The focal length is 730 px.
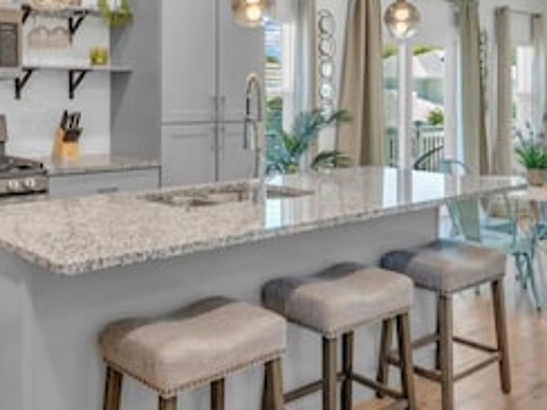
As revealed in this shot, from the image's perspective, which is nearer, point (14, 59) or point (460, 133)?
point (14, 59)

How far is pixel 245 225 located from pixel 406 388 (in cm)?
102

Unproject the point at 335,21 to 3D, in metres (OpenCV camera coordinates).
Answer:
(0.54, -1.64, 6.41)

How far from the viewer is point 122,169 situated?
425 centimetres

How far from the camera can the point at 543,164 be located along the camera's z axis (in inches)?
186

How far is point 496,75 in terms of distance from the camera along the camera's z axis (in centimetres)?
842

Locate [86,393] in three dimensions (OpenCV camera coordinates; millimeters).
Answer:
(-582, 569, 2320)

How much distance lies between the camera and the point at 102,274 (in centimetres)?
231

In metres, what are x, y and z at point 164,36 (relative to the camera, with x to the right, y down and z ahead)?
(-0.68, -1.05, 4.43)

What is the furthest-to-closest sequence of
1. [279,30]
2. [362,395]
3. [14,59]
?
[279,30] → [14,59] → [362,395]

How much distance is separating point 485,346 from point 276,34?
3229mm

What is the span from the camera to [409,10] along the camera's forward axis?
12.1 ft

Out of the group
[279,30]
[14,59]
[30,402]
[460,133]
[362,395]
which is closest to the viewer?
[30,402]

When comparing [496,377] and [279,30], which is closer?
[496,377]

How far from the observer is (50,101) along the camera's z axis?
14.9 ft

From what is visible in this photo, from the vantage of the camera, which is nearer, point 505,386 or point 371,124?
point 505,386

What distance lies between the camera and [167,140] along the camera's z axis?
4521mm

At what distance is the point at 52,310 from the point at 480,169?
653 cm

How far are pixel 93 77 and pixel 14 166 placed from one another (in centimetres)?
111

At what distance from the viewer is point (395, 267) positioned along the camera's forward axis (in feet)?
10.6

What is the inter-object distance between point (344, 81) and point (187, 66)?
7.13ft

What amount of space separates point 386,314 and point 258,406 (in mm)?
594

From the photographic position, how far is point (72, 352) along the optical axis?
2264mm
